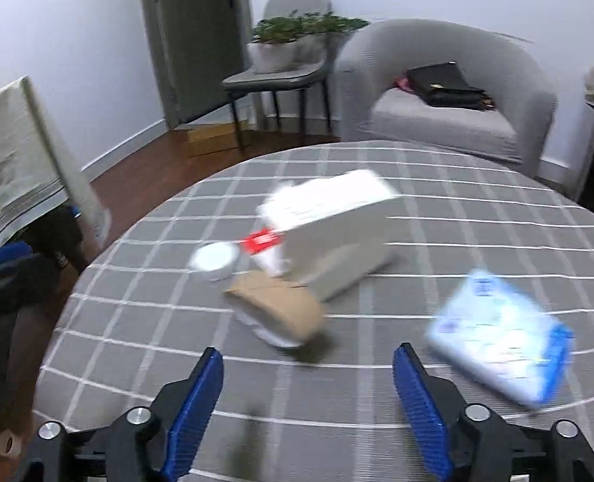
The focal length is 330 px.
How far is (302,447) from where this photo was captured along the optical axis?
124mm

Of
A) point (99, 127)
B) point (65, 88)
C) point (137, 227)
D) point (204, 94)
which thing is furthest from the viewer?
point (204, 94)

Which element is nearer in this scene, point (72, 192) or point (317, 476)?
point (317, 476)

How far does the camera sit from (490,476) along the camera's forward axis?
0.151 ft

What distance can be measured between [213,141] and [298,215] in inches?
68.12

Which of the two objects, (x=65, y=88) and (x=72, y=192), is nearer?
(x=72, y=192)

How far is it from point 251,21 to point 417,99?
108.0cm

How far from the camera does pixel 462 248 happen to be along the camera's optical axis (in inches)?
8.41

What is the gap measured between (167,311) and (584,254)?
1.052 ft

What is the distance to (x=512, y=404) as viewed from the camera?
0.121 m

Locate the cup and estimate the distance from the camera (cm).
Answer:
(279, 312), 14.4 cm

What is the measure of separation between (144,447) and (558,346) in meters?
0.184

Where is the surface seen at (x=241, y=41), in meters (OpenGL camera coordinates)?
(-0.516, 1.827, -2.555)

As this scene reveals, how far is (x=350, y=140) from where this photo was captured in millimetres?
1066

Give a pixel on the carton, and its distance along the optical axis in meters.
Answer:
(335, 230), 0.171 meters

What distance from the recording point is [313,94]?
1.648m

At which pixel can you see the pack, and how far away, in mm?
[500,336], 135 mm

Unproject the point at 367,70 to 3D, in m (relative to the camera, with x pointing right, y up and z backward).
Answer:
(0.213, 0.534, -0.901)

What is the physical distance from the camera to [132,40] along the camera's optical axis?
1718 millimetres

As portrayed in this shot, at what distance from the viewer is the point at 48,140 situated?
0.496 meters
